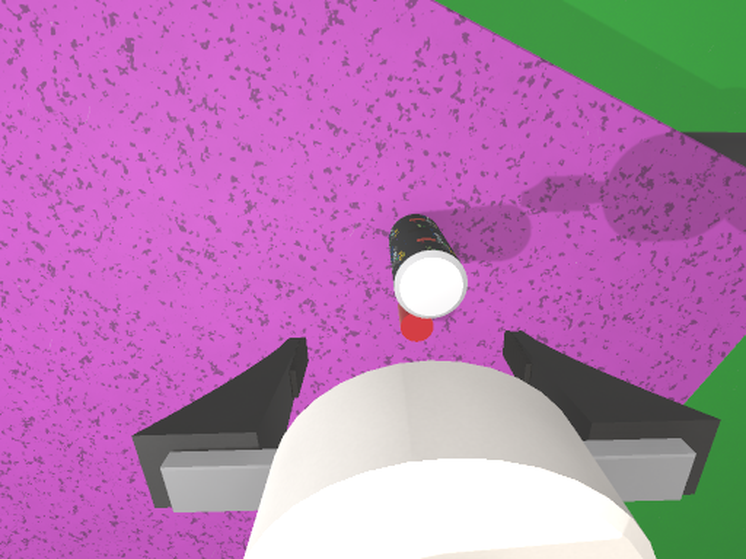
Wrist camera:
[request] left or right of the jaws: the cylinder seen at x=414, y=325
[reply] right
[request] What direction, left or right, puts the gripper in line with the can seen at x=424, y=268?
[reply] right
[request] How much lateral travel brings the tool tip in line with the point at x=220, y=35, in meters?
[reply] left: 0.145
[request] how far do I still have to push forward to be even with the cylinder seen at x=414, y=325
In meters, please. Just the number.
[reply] 0.204
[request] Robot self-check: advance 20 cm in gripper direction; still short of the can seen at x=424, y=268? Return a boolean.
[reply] False
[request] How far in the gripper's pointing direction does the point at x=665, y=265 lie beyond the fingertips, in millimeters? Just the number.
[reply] 252
